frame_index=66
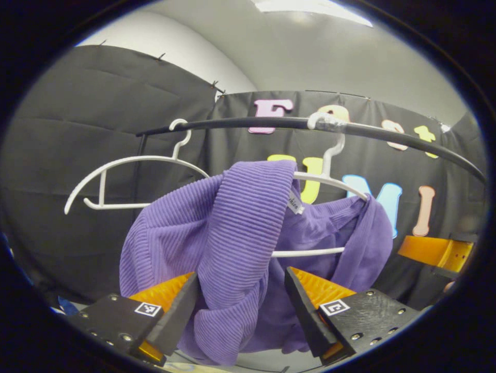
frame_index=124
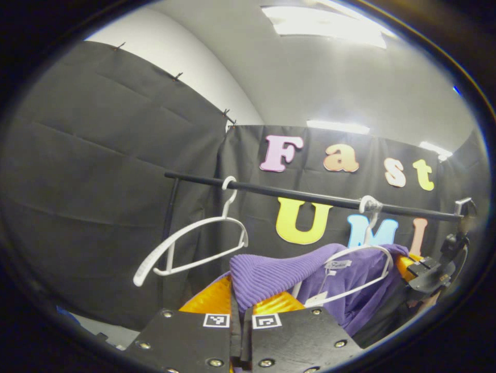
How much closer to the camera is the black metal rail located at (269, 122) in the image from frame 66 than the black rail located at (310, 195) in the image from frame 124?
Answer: 5.8 cm
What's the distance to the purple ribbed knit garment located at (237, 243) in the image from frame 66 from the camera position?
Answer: 10.7 cm
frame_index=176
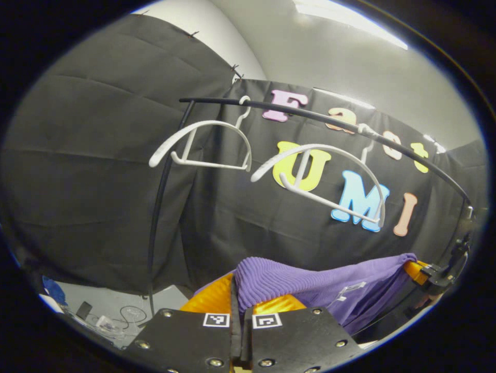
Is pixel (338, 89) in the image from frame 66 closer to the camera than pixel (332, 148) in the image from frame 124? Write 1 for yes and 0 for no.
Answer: 0
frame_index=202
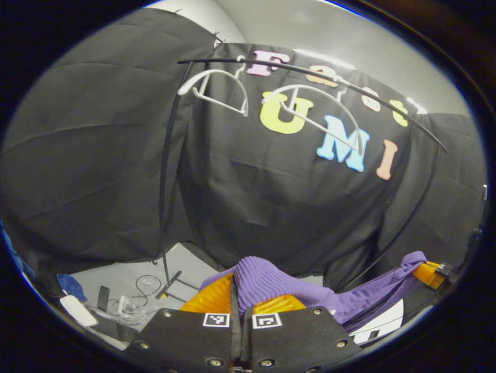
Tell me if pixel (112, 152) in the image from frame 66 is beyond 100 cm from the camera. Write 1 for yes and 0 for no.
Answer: 0
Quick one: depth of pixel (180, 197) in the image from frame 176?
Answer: 97.9 cm
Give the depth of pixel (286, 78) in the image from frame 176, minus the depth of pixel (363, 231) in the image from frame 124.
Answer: 202.8 cm
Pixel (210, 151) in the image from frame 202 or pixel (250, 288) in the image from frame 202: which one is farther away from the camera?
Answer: pixel (210, 151) in the image from frame 202
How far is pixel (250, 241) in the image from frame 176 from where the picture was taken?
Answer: 86.4 cm
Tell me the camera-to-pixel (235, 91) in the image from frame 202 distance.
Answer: 97.7 cm
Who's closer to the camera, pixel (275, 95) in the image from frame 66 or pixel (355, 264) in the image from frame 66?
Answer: pixel (355, 264) in the image from frame 66
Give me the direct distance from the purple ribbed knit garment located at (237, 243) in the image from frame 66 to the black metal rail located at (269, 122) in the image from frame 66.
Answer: 18.4 cm
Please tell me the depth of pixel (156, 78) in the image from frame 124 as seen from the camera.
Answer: 73.4 cm
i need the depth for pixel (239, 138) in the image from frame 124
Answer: 134.8 cm
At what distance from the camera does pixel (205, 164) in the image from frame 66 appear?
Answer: 110.4 cm
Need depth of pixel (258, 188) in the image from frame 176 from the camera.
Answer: 93.9 cm
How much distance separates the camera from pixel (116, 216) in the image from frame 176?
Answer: 61.2 cm
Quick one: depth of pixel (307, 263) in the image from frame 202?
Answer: 114.0 cm
